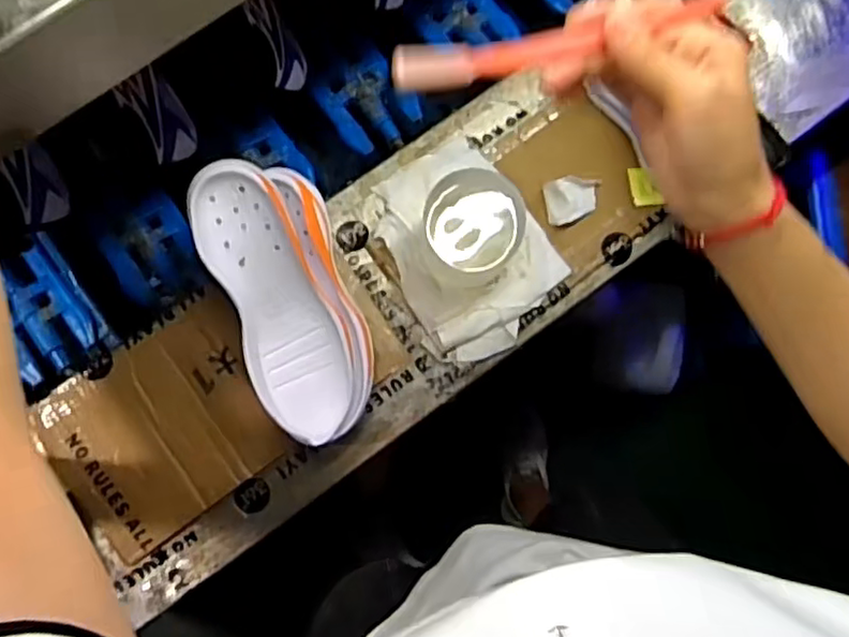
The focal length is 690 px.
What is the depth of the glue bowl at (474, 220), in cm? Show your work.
Endpoints: (474, 167), (474, 287)
True size ≈ 11.4 cm
Size in pixels = 287 − 167 = 120 px
Distance from the camera = focal length × true size ÷ size in pixels = 690 × 11.4 ÷ 120 = 65.5 cm
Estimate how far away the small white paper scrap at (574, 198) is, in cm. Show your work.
Endpoints: (544, 200), (596, 200)
True size ≈ 5.3 cm
Size in pixels = 596 − 544 = 52 px
Distance from the camera = focal length × true size ÷ size in pixels = 690 × 5.3 ÷ 52 = 70.3 cm
